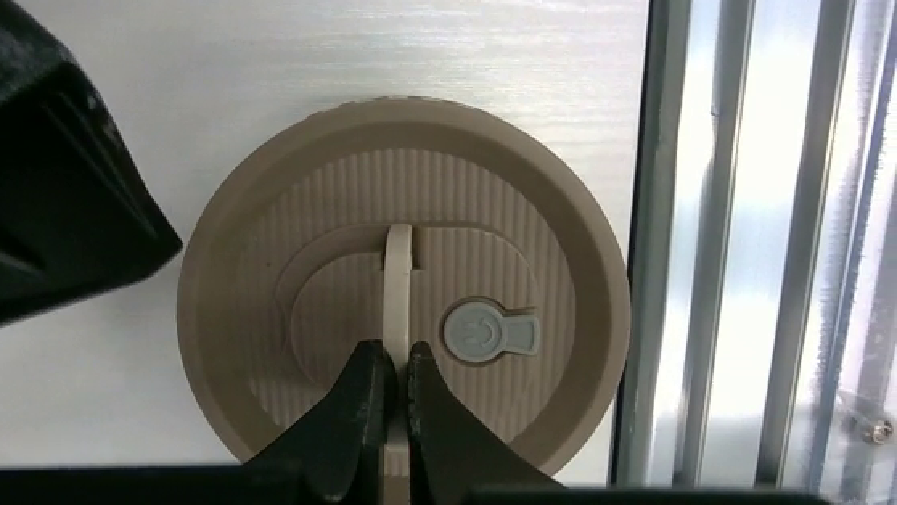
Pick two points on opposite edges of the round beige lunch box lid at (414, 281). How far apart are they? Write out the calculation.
True size ≈ 11.2 cm
Edges: (182, 272), (627, 291)
Size in pixels = √((627 - 182)² + (291 - 272)²) = 445 px
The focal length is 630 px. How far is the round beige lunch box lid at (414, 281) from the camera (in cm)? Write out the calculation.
Distance = focal length × true size / size in pixels = 630 × 11.2 / 445 = 15.9 cm
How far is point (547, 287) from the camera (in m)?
0.16
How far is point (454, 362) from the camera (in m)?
0.16
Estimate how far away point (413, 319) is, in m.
0.16
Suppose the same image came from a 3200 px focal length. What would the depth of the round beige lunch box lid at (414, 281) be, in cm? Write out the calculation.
Distance = focal length × true size / size in pixels = 3200 × 11.2 / 445 = 80.5 cm
